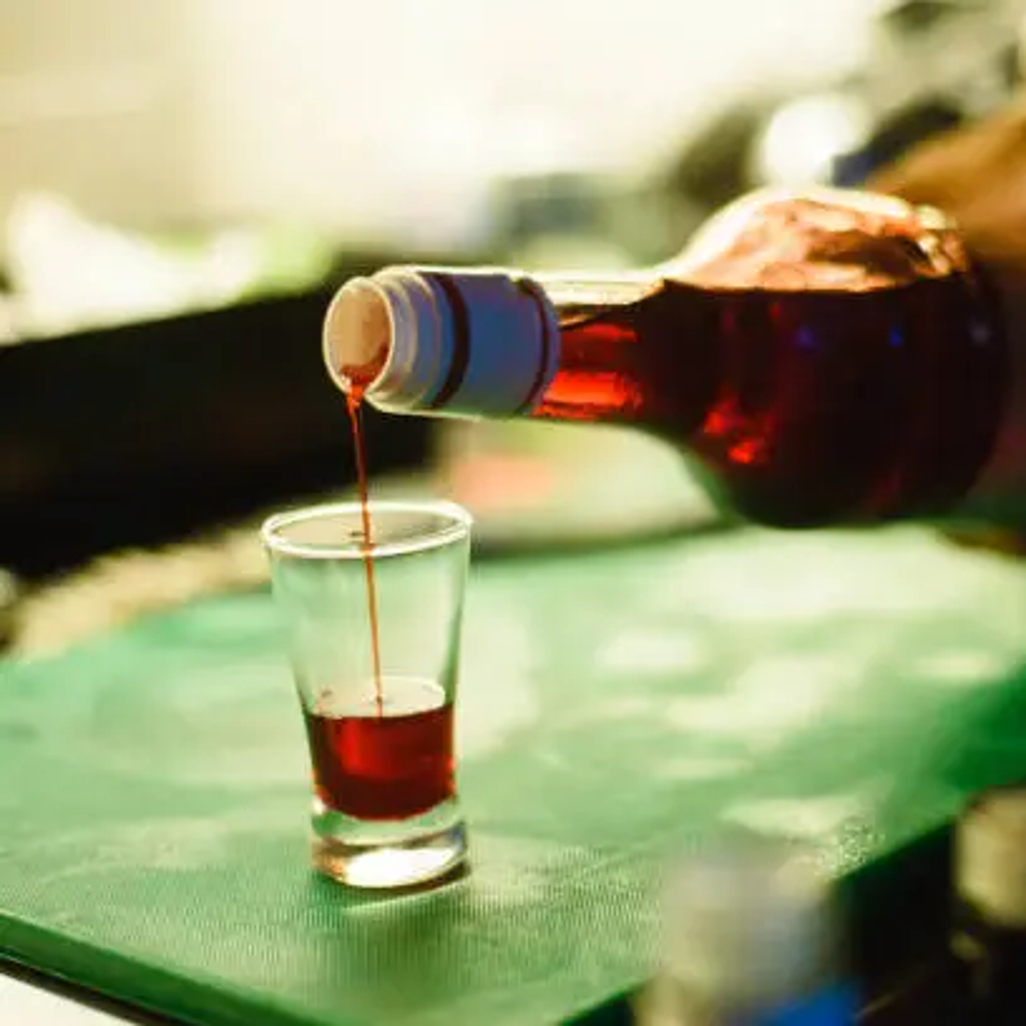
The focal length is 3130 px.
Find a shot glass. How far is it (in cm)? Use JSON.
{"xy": [378, 680], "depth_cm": 63.1}
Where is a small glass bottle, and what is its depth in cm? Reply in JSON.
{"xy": [881, 373], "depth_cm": 69.0}
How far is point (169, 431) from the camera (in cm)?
98.9
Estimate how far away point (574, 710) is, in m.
0.730
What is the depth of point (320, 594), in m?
0.624
